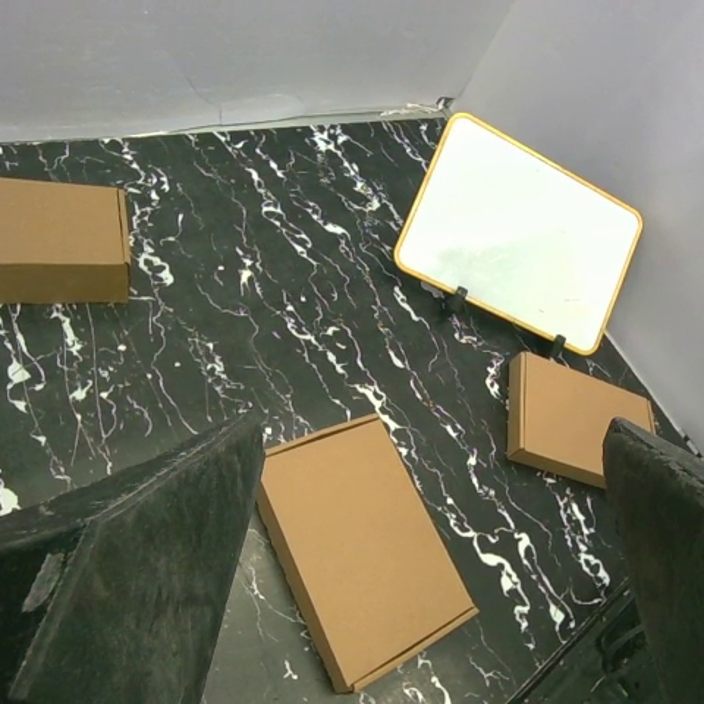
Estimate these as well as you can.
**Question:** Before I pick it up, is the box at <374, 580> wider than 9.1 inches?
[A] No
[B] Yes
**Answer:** A

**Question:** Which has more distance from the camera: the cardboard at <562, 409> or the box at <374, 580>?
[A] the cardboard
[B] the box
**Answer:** A

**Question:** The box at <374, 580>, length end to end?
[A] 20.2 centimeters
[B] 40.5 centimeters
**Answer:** A

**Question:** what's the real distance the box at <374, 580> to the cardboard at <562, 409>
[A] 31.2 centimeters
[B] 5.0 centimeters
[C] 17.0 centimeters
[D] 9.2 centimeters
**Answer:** A

